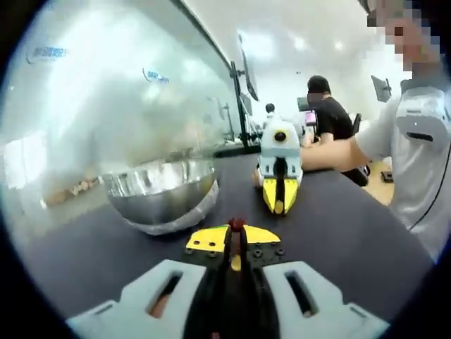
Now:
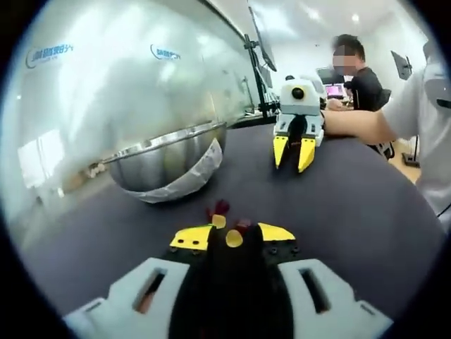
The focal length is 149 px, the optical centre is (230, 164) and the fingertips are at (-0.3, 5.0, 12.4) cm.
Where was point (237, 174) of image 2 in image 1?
[227, 206]
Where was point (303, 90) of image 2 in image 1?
[285, 133]
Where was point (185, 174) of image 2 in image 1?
[190, 210]
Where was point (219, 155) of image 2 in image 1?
[217, 192]
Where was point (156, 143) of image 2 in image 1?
[154, 176]
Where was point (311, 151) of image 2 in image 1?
[294, 192]
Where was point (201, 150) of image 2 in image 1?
[202, 189]
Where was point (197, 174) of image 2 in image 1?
[200, 210]
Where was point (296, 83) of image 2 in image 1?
[279, 126]
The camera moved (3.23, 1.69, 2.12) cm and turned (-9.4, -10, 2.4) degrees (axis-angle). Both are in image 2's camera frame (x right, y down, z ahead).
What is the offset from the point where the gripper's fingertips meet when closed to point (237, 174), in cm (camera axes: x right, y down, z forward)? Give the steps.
In image 1: (227, 206)
Lens distortion: small
With the camera's turn undone = (227, 206) rotated by (9.4, 10, -2.4) degrees = (254, 180)
Shift in x = 254 - 237 = 17 px
Pixels from centre = 254 - 230 = 24 px
Depth = (focal length * move right - pixels from centre * move ahead) / shift = (149 * 3.23 - 24 * 2.12) / 17 = (481.27 - 50.88) / 17 = 430.39 / 17 = 25.3 cm
Right of the camera = (x - centre x) * depth / focal length = (237 - 230) * 25.3 / 149 = 1.2 cm
Down from the camera = (y - centre y) * depth / focal length = (174 - 164) * 25.3 / 149 = 1.7 cm
From the fingertips = (right, down, depth) - fingertips = (1.2, 1.7, 25.3) - (-0.3, 5.0, 12.4) = (1.5, -3.3, 12.9) cm
Between the fingers? no
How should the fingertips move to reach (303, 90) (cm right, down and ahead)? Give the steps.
In image 1: (285, 133)
Lens distortion: too large to triangulate
Estimated depth: about 20.8 cm
Right of the camera: about 12.4 cm
Down from the camera: about -12.6 cm
From the fingertips = (right, down, depth) - fingertips = (12.4, -12.6, 20.8) - (-0.3, 5.0, 12.4) = (12.7, -17.6, 8.4) cm
Between the fingers? no
